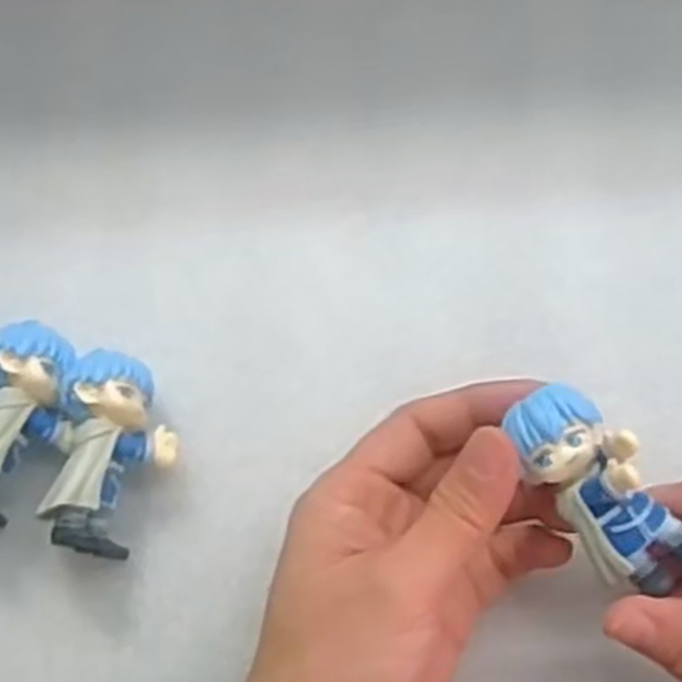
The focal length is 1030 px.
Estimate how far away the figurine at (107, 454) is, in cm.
32.1
